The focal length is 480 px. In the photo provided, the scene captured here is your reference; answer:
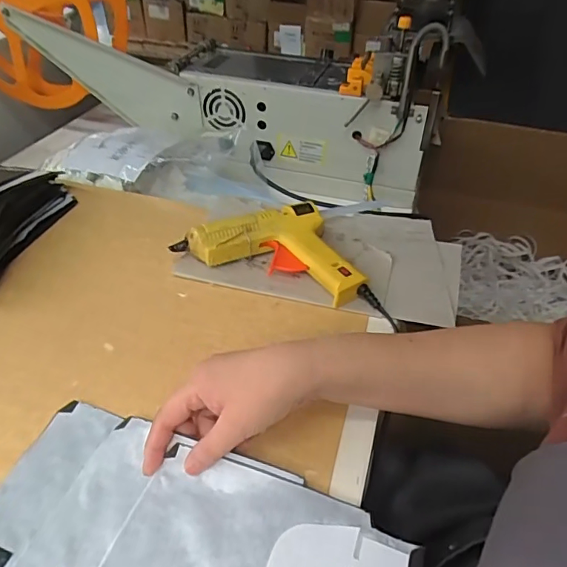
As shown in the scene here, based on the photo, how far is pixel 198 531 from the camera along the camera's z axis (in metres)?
0.34

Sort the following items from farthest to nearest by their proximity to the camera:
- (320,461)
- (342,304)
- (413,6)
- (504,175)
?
1. (504,175)
2. (413,6)
3. (342,304)
4. (320,461)

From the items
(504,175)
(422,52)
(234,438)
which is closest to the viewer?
(234,438)

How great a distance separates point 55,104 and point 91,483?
30.92 inches

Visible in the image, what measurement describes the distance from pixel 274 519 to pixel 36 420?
21.6 cm

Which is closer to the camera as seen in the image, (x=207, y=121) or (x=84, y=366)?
(x=84, y=366)

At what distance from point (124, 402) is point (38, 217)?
311 millimetres

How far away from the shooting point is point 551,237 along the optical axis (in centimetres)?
136.7

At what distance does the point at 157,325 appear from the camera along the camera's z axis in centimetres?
49.3

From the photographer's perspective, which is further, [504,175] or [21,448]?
[504,175]

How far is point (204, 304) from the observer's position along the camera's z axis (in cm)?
51.5

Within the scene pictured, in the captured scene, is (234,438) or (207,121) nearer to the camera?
(234,438)

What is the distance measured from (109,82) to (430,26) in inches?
20.35

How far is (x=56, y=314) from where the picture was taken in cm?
49.5

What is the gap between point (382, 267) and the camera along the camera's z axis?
1.834 ft

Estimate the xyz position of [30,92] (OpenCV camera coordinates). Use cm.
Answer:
(-47.3, -35.8, 88.9)

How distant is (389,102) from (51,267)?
1.668 feet

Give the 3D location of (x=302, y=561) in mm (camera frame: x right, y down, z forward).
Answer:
(12, 183, 327)

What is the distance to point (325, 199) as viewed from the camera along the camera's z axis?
0.83 metres

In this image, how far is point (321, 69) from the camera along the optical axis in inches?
30.60

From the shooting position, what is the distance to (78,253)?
0.56 meters

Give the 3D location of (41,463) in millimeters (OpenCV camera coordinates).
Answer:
(-187, 139, 382)

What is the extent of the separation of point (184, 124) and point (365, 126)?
0.31m
